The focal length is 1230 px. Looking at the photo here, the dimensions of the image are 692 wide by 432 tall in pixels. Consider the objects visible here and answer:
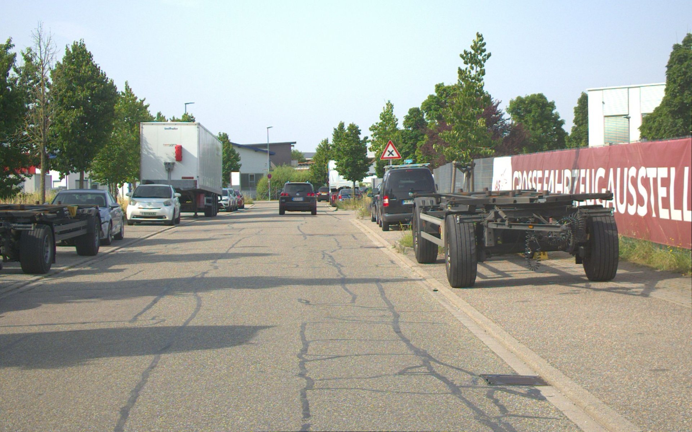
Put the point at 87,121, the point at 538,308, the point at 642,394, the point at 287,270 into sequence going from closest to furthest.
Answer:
the point at 642,394, the point at 538,308, the point at 287,270, the point at 87,121

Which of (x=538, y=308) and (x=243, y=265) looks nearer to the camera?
(x=538, y=308)

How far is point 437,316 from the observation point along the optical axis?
1470cm

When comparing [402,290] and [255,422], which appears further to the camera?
[402,290]

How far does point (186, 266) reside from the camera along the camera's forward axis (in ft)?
76.4

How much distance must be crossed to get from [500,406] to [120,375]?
3.30m

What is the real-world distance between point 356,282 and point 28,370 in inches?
359

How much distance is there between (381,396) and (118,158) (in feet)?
146

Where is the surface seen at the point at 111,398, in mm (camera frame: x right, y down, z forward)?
(-1710, 1371, 9094)

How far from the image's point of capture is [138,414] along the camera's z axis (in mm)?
8552

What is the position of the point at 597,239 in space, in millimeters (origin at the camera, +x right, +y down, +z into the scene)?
(3748, 413, 18244)

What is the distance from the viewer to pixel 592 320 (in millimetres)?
13380

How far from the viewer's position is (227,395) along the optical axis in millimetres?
9194

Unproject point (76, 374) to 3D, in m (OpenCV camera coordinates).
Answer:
(-2.25, 1.36, 10.41)

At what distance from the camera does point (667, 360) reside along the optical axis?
10.4 meters

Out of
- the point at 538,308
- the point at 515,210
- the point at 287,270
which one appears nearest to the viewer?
the point at 538,308

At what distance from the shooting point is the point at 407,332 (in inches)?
515

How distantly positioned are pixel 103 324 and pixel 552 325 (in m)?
5.08

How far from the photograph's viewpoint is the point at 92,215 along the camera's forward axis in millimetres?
27102

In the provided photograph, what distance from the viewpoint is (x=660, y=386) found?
9.26 meters

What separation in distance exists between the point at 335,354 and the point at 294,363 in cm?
66

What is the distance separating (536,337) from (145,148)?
48336 millimetres

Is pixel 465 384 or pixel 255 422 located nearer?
pixel 255 422
